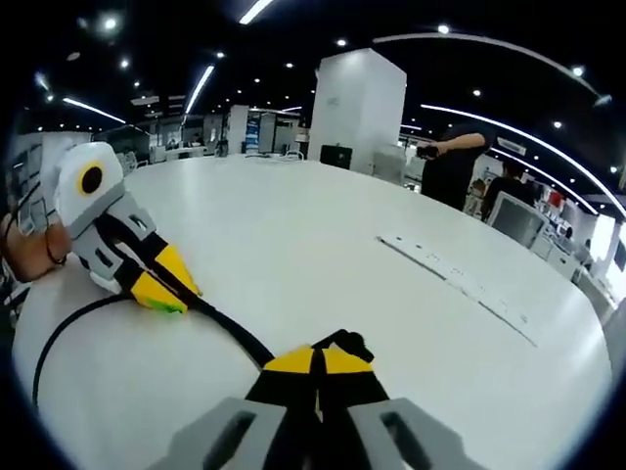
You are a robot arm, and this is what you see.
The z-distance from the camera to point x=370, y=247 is 27.3 centimetres.
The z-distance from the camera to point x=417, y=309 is 17.3 centimetres.
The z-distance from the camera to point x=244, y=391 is 9.5 centimetres.
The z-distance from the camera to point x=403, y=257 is 26.0 centimetres.
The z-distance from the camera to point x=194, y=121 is 442.8 centimetres.
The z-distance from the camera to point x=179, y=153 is 434.8 centimetres.
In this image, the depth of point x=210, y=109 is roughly 444.6 centimetres.
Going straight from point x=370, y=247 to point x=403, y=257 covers 4.8 centimetres.
